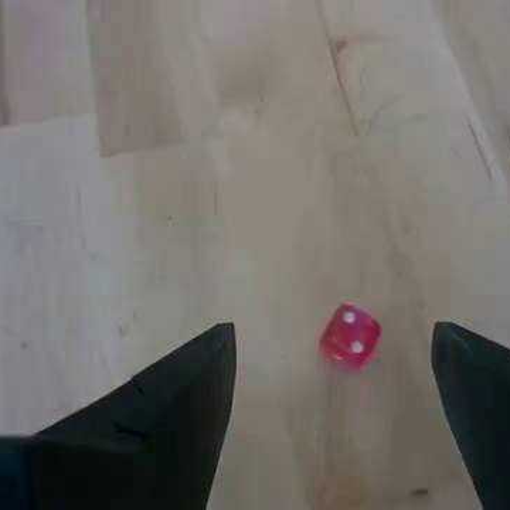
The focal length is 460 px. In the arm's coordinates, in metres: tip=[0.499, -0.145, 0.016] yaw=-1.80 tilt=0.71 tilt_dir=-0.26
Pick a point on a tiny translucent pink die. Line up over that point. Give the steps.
Tiny translucent pink die: at (349, 335)
Going straight down, the gripper lands at: (329, 354)
Error right in the image ≈ 0.006 m
Error up in the image ≈ 0.005 m
Image right, in the arm's axes = (cos(yaw), sin(yaw)) = (cos(-1.80), sin(-1.80)) = (-0.227, -0.974)
Image up, in the arm's axes = (-sin(yaw), cos(yaw)) = (0.974, -0.227)
Move = error right × image right + error up × image up = 0.006 × (-0.227, -0.974) + 0.005 × (0.974, -0.227) = (0.004, -0.007) m
Target = tip + move = (0.499, -0.145) + (0.004, -0.007) = (0.503, -0.152) m
Length of the move = √(0.004² + (-0.007)²) = 0.008 m
Lined up before the move (within 0.02 m)? 0.008 < 0.02, so yes
